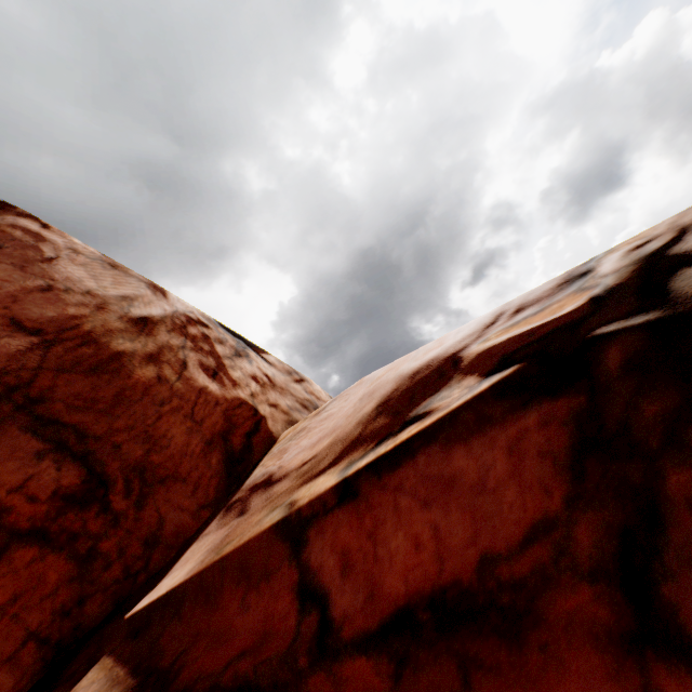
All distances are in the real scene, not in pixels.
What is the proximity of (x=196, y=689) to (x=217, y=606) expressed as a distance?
0.66m

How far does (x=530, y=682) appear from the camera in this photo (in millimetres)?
2076

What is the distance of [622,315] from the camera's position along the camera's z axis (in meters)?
2.64

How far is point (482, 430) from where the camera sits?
289 centimetres

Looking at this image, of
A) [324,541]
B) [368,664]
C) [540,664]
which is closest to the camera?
[540,664]

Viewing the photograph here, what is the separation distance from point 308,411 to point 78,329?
5.07m

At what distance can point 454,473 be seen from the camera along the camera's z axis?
9.35ft

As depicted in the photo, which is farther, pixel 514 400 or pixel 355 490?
pixel 355 490

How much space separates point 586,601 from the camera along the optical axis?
2.11 metres

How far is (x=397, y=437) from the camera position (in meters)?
3.40

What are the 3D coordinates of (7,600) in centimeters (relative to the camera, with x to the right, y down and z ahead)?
(-393, 295, 401)

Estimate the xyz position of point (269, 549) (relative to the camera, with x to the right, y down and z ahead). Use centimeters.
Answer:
(-76, 204, 346)

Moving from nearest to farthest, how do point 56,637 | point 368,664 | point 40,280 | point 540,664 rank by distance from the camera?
point 540,664 → point 368,664 → point 56,637 → point 40,280

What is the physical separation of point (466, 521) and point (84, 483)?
196 inches

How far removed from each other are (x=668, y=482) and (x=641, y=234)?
9.67ft

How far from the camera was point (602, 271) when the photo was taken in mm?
3592

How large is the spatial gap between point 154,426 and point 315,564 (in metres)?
3.94

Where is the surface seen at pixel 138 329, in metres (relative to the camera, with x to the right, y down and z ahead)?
(-3.81, -0.31, 6.36)

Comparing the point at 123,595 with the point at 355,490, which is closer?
the point at 355,490

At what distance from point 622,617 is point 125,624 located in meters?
4.93

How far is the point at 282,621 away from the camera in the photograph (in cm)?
304

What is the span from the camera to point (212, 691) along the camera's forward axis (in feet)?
9.20

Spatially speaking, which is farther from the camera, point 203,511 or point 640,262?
point 203,511
